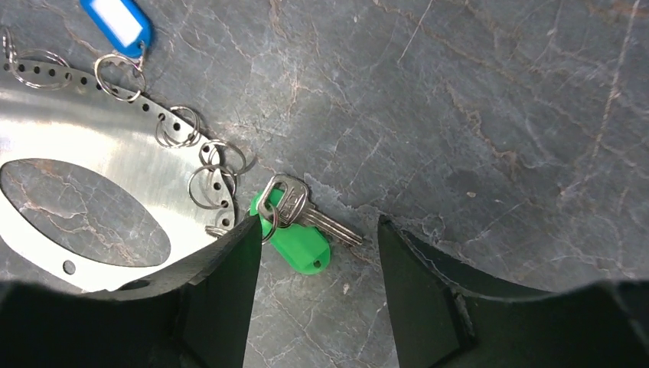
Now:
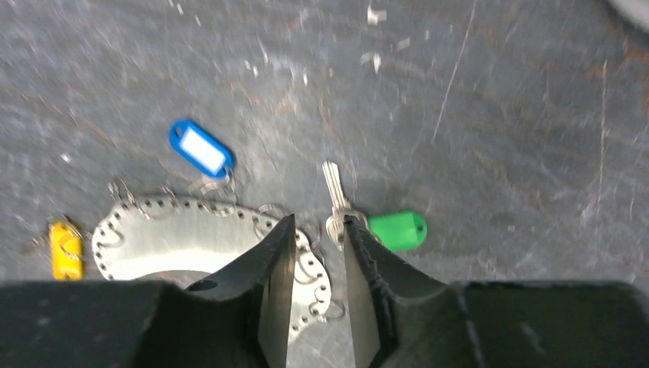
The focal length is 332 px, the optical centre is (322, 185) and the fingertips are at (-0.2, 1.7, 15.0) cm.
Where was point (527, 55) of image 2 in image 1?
out of view
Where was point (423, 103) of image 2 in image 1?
[398, 9]
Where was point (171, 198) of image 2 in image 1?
[66, 69]
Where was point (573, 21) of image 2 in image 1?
out of view
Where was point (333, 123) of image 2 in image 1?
[283, 13]
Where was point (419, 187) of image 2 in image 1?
[370, 117]
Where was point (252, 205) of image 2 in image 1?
[162, 99]
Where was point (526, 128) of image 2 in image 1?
[519, 68]
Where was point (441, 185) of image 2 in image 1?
[399, 120]
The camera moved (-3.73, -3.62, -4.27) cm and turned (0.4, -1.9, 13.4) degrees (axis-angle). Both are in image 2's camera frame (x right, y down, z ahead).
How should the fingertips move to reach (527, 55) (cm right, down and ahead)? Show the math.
In image 1: out of view, so can't triangulate
Depth by eye: about 17.4 cm
Right of the camera: about 10.9 cm
Down from the camera: about -6.9 cm
Offset = (right, down, depth) - fingertips = (10.9, -6.9, 17.4) - (-0.2, 1.7, 15.0) = (11.1, -8.6, 2.4) cm
If I closed now, would that point be between the fingertips? no
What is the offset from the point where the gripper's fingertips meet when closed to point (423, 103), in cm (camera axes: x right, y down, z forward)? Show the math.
In image 1: (398, 9)
Lens distortion: small
Without the rotation = (398, 9) rotated by (-0.4, 1.9, -13.4) degrees = (366, -3)
Disparity in y = -3 - 103 = -106 px
Pixels from centre = -3 - 185 = -188 px
Depth = (focal length * move down - pixels from centre * move ahead) / disparity = (332 * (-3.62) - (-188) * (-4.27)) / (-106) = (-1201.84 - 802.76) / (-106) = -2004.6 / (-106) = 18.9 cm
Right of the camera = (x - centre x) * depth / focal length = (423 - 322) * 18.9 / 332 = 5.7 cm
Down from the camera = (y - centre y) * depth / focal length = (103 - 185) * 18.9 / 332 = -4.7 cm
Offset = (right, down, depth) - fingertips = (5.7, -4.7, 18.9) - (-0.2, 1.7, 15.0) = (5.9, -6.4, 3.9) cm
If I closed now, would that point be between the fingertips? no
